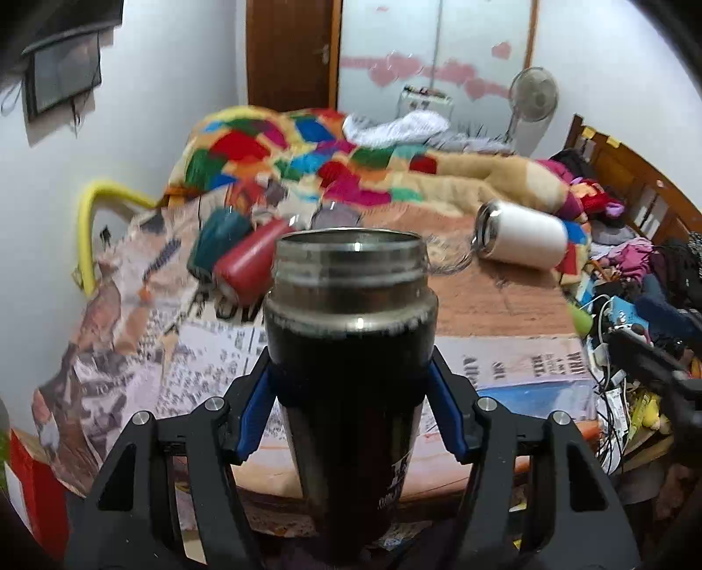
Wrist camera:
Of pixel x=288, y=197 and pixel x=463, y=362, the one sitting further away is pixel x=288, y=197.
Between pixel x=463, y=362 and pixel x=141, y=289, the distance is 52.6 centimeters.
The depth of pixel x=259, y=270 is 28.2 centimeters.
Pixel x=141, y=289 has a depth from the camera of 38.6 centimeters.
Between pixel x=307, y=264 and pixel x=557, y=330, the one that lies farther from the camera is pixel x=557, y=330.
